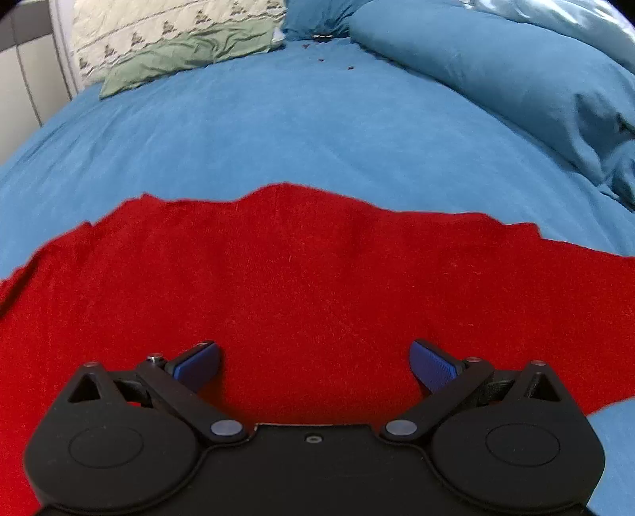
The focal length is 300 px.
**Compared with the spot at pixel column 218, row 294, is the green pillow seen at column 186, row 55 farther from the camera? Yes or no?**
yes

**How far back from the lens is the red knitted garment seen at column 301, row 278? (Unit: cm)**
Roughly 15.6 centimetres.

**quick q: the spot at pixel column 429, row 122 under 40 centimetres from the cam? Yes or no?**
yes

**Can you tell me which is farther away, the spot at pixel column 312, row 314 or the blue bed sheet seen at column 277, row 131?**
It would be the blue bed sheet seen at column 277, row 131.

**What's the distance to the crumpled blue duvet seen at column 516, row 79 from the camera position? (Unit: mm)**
That's 234 millimetres.

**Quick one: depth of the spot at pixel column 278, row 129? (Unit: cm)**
The depth is 31.3 centimetres.

